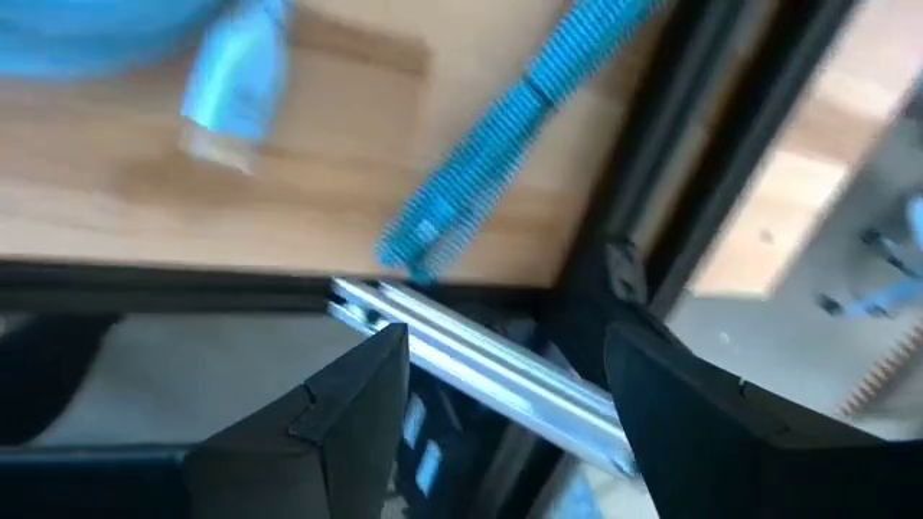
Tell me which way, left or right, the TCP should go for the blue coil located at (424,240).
left
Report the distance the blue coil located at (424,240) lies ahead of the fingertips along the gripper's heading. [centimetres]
10.4
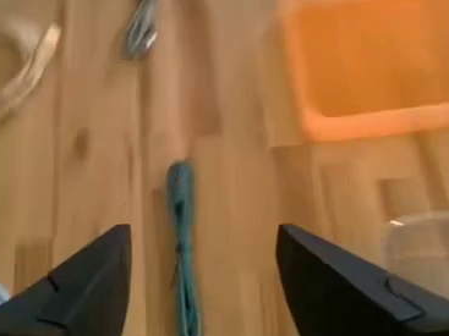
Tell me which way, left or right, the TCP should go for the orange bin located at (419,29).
right
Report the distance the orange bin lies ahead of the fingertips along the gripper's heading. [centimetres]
34.2
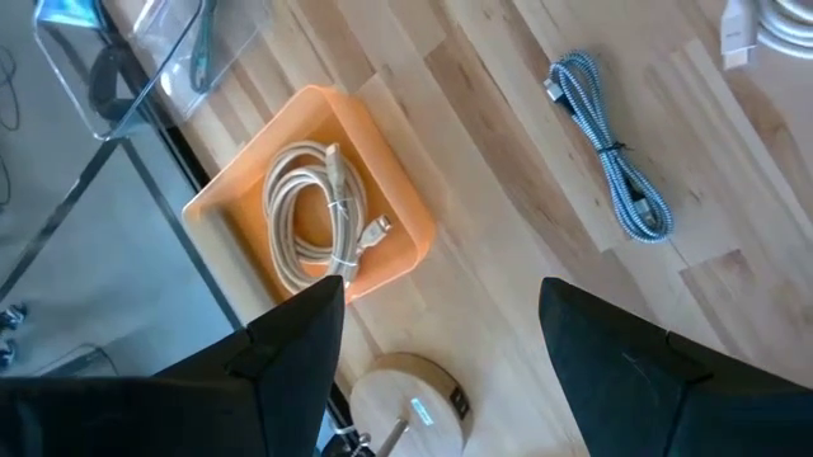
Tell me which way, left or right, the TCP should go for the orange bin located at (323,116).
left
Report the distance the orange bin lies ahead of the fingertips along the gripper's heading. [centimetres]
33.1
